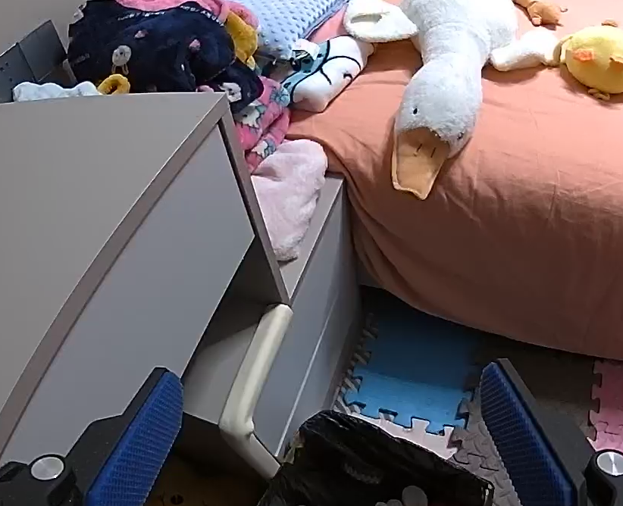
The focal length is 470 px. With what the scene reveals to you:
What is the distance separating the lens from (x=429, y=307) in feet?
3.06

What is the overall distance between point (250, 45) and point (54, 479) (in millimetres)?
753

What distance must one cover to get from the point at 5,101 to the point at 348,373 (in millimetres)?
873

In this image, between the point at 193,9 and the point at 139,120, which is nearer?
the point at 139,120

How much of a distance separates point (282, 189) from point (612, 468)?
0.66m

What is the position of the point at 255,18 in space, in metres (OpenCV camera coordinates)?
(-0.107, -0.432, 0.778)

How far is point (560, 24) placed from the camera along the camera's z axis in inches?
39.80

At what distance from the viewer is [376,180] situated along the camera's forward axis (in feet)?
2.52

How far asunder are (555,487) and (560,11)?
133.7cm

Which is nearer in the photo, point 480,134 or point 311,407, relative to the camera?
point 480,134

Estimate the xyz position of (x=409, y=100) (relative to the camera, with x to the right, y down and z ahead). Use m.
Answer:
(0.157, -0.247, 0.714)

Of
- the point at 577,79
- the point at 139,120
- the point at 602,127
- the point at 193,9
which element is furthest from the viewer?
the point at 577,79

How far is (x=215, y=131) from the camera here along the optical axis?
0.40 meters

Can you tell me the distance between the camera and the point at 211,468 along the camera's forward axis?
78.1 cm

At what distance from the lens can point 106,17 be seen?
631 mm

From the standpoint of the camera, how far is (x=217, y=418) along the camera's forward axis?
535 mm

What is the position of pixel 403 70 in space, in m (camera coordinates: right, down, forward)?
(0.190, -0.382, 0.906)

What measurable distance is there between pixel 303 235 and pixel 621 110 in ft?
2.27

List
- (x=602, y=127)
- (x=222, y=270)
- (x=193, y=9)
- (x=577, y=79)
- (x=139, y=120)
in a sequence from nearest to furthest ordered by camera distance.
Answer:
1. (x=139, y=120)
2. (x=222, y=270)
3. (x=193, y=9)
4. (x=602, y=127)
5. (x=577, y=79)

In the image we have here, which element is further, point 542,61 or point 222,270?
point 542,61

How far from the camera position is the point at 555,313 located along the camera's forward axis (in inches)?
32.18

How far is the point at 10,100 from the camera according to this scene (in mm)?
624

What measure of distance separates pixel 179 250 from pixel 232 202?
0.10 meters
